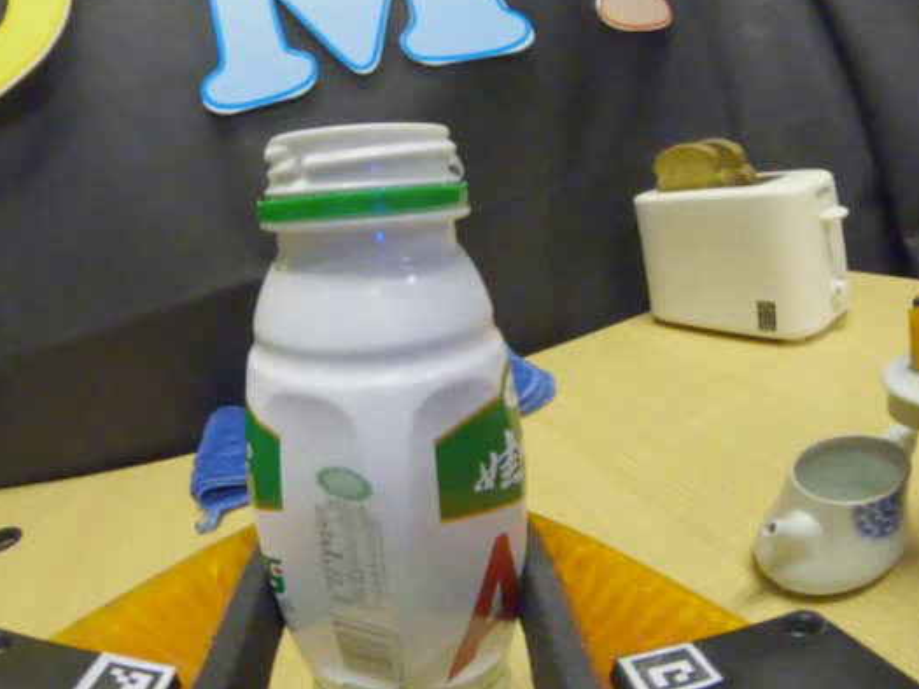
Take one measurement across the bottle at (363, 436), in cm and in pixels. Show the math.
Real size ≈ 5.1 cm
Opposite edges: (247, 439), (522, 433)
Size in pixels = √((522 - 247)² + (439 - 433)²) = 275 px
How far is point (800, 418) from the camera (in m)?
0.341
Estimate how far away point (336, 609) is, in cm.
9.5
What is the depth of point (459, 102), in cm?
59.2
